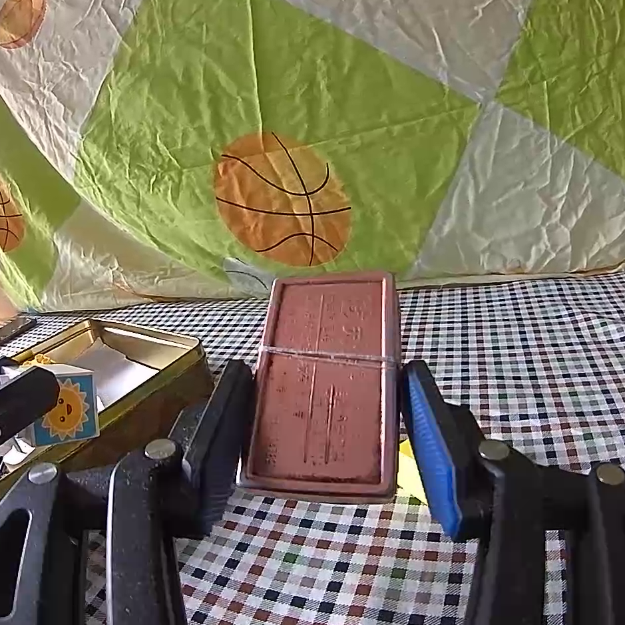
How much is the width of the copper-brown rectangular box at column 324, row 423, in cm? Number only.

4.0

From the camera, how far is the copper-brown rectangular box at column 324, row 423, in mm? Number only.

105

